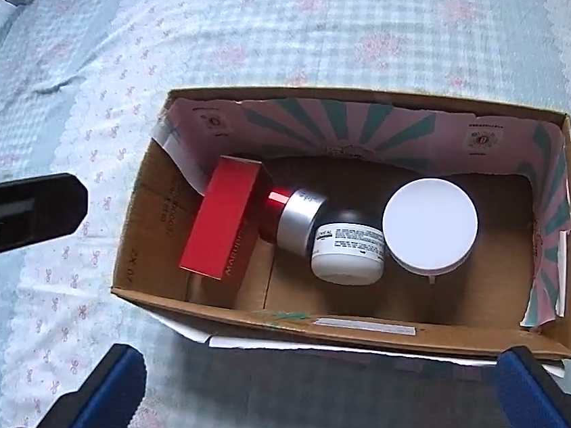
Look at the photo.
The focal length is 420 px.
Between the white-lidded jar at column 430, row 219 and the cardboard box at column 471, row 314, the tinier object in reality is the white-lidded jar.
The way the white-lidded jar must go, vertically in the frame, to land at the cardboard box at column 471, row 314 is down.
